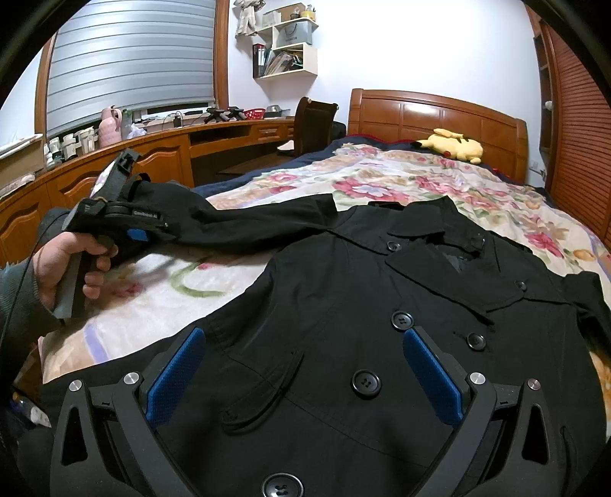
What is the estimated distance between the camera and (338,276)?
0.269 m

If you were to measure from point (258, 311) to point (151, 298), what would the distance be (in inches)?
5.65

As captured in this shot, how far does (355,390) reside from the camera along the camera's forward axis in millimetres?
157

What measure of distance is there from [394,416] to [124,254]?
42.8 centimetres

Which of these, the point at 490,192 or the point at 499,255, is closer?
the point at 499,255

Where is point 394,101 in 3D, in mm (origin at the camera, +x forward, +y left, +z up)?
(1393, -668, 1179)

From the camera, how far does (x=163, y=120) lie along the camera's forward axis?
1.138m

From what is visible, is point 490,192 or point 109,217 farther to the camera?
point 490,192

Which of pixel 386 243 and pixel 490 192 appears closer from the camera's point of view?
pixel 386 243

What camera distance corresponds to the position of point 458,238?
0.343 metres

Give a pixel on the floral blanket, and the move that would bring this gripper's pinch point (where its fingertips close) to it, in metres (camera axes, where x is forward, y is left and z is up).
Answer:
[382,180], offset (0.610, -0.260, 0.304)

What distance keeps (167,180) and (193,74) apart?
3.351 feet

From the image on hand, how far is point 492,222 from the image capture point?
1.452ft

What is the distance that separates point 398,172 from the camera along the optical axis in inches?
35.25

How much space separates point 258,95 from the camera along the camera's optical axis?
1.779 m

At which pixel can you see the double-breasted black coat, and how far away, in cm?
[382, 325], 21.1 cm

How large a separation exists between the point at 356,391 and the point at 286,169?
34.40 inches

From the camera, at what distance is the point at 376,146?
4.619 feet

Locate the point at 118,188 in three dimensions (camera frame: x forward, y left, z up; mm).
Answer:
(226, 235, 92)
